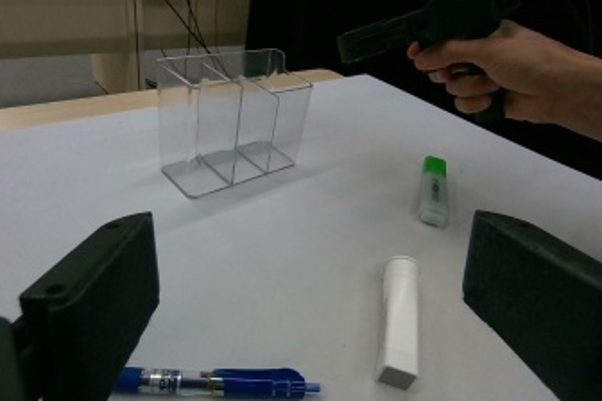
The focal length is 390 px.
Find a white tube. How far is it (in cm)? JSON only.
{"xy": [400, 321], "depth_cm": 23.5}
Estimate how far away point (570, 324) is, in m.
0.067
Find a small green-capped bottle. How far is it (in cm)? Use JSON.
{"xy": [434, 192], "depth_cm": 37.6}
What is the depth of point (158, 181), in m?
0.346
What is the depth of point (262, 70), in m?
0.370
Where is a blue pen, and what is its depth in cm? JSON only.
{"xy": [214, 382], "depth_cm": 20.1}
